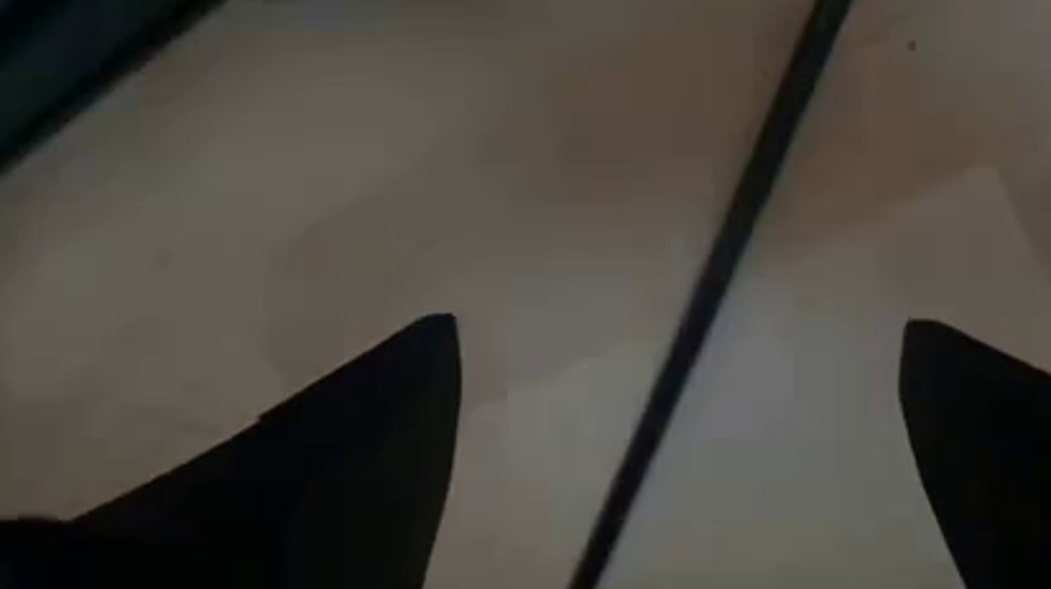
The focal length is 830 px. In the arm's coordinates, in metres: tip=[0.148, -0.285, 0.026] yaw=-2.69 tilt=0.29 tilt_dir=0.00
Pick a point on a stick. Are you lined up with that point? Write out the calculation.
Stick: pixel (756, 182)
Going straight down, the gripper lands at: (707, 277)
Gap right in the picture: about 0.008 m
Gap up in the picture: about 0.016 m
Picture right, in the arm's axes = (cos(yaw), sin(yaw)) = (cos(-2.69), sin(-2.69)) = (-0.900, -0.436)
Picture up, in the arm's axes = (-sin(yaw), cos(yaw)) = (0.436, -0.900)
Move = gap right * picture right + gap up * picture up = 0.008 * (-0.900, -0.436) + 0.016 * (0.436, -0.900) = (0.000, -0.018) m
Goal = tip + move = (0.148, -0.285) + (0.000, -0.018) = (0.148, -0.303) m
Distance to move = sqrt(0.000^2 + (-0.018)^2) = 0.018 m
Lined up (within 0.02 m)? 0.018 < 0.02, so yes
